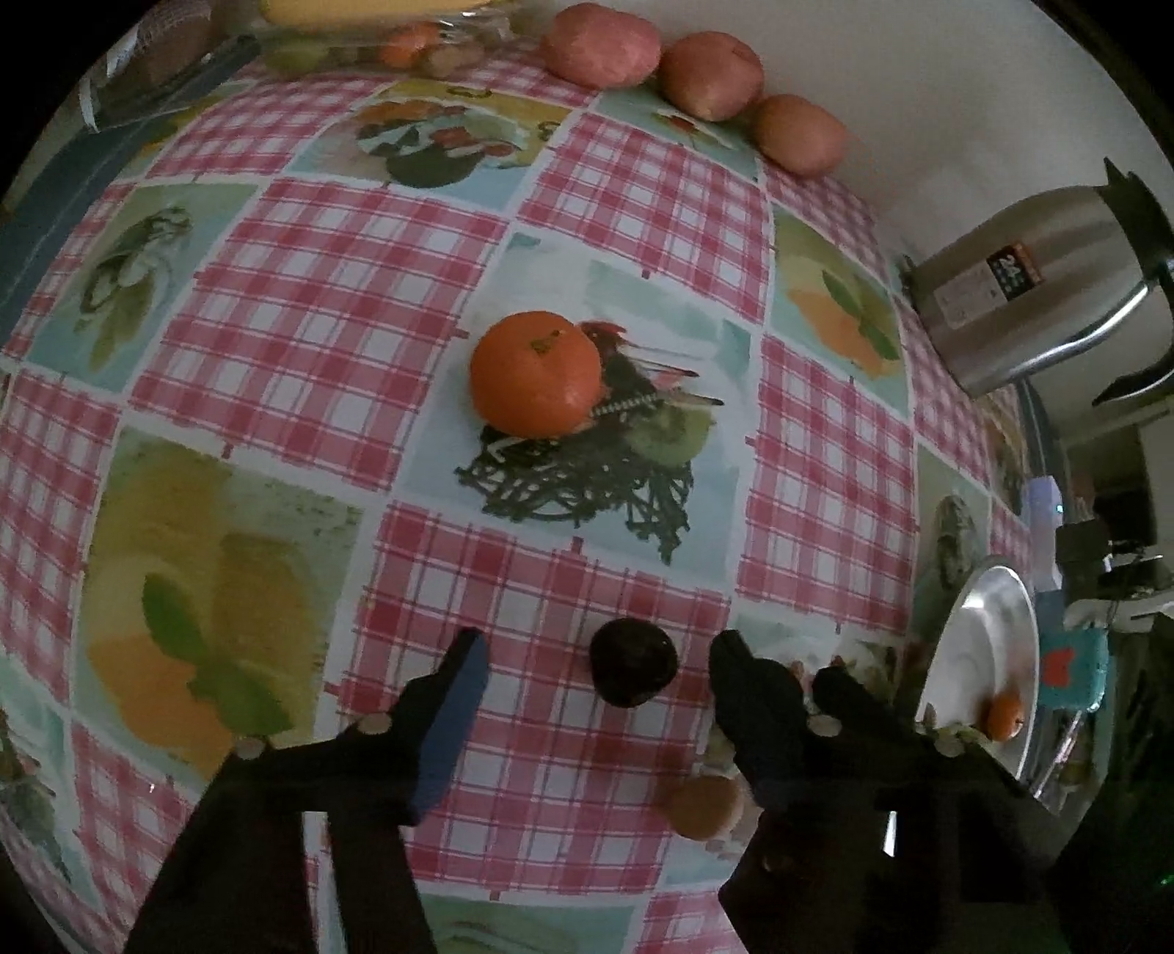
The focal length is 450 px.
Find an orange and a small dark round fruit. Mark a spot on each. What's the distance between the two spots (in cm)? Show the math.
Orange: at (536, 372), depth: about 11.8 cm
Small dark round fruit: at (633, 654), depth: about 12.4 cm
Offset across the image: about 8.3 cm
Depth offset = 12.4 - 11.8 = 0.6 cm
Distance = sqrt(offset across the image^2 + depth offset^2) = sqrt(8.3^2 + 0.6^2) = 8.3 cm
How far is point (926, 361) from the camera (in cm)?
24.5
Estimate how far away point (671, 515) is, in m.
0.16
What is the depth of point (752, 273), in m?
0.19
